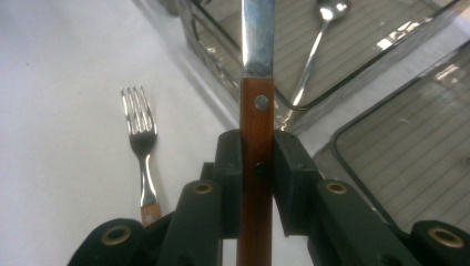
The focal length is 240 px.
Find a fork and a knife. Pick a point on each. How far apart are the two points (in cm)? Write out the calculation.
Fork: at (141, 123), depth ≈ 21.9 cm
Knife: at (256, 95), depth ≈ 8.0 cm
Gap in the image plane ≈ 9.2 cm
Depth gap = 21.9 - 8.0 = 13.9 cm
Straight-line distance = √(gap in the image plane² + depth gap²) = √(9.2² + 13.9²) = 16.7 cm
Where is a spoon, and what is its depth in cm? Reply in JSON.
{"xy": [331, 11], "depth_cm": 26.3}
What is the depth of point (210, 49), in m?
0.245
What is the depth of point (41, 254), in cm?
18.1
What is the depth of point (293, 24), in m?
0.258
